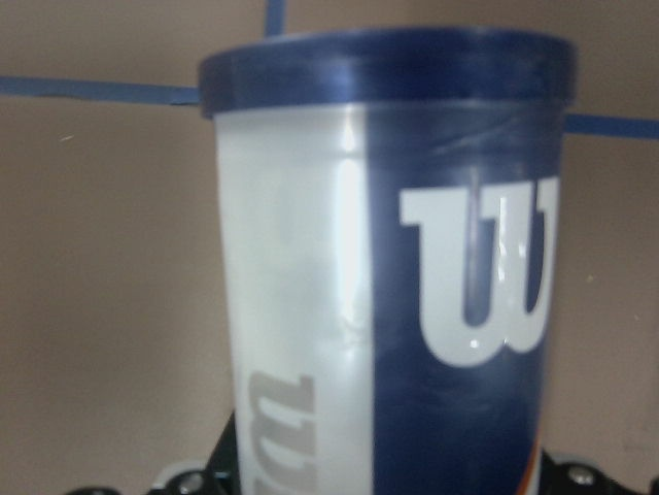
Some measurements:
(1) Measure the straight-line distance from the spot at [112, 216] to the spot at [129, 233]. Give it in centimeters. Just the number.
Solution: 1.3
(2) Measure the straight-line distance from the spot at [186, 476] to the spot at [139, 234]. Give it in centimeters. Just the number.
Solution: 17.7
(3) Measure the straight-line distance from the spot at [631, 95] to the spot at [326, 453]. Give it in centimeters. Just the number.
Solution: 24.7
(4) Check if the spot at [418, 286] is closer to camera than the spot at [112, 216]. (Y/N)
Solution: Y
